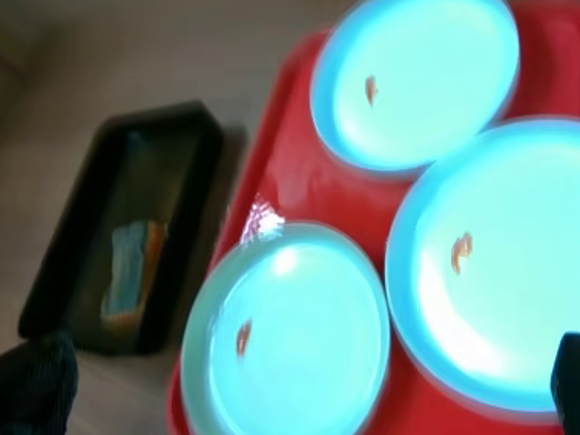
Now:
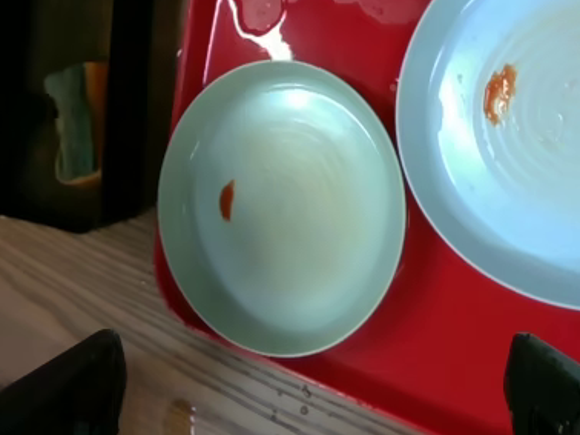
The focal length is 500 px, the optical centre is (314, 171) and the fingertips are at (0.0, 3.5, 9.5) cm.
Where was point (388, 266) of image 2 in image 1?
[373, 389]
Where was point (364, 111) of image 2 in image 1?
[364, 264]
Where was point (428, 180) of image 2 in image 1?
[408, 312]
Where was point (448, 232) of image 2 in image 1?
[421, 354]
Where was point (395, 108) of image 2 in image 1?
[384, 260]
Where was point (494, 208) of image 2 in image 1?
[456, 334]
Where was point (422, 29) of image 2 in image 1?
[407, 204]
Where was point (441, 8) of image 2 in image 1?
[420, 190]
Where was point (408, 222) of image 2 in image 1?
[390, 352]
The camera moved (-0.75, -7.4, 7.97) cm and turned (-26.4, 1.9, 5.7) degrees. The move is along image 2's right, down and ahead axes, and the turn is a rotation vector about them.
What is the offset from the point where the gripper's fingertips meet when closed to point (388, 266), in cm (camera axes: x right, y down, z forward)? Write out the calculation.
In image 1: (373, 389)
Lens distortion: small
Without the rotation = (373, 389) rotated by (26.4, -1.9, -5.7) degrees = (361, 141)
Shift in y = 141 - 266 = -125 px
Pixels from centre = 141 - 171 = -30 px
Depth = (focal length · move down - pixels from centre · move ahead) / shift = (500 · (-7.4) - (-30) · 7.97) / (-125) = (-3700 - (-239.1)) / (-125) = -3460.9 / (-125) = 27.7 cm
Right of the camera = (x - centre x) · depth / focal length = (388 - 314) · 27.7 / 500 = 4.1 cm
Down from the camera = (y - centre y) · depth / focal length = (266 - 171) · 27.7 / 500 = 5.3 cm
Offset = (right, down, depth) - fingertips = (4.1, 5.3, 27.7) - (0.0, 3.5, 9.5) = (4.1, 1.8, 18.2) cm
Is that point where the fingertips would close? no
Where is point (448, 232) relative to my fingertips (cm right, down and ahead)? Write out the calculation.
In image 1: (421, 354)
Lens distortion: small
Without the rotation = (421, 354) rotated by (26.4, -1.9, -5.7) degrees = (404, 106)
Shift in y = 106 - 232 = -126 px
Pixels from centre = 106 - 171 = -65 px
Depth = (focal length · move down - pixels from centre · move ahead) / shift = (500 · (-7.4) - (-65) · 7.97) / (-126) = (-3700 - (-518.05)) / (-126) = -3181.95 / (-126) = 25.3 cm
Right of the camera = (x - centre x) · depth / focal length = (448 - 314) · 25.3 / 500 = 6.8 cm
Down from the camera = (y - centre y) · depth / focal length = (232 - 171) · 25.3 / 500 = 3.1 cm
Offset = (right, down, depth) - fingertips = (6.8, 3.1, 25.3) - (0.0, 3.5, 9.5) = (6.8, -0.4, 15.8) cm
Is that point where the fingertips would close? no
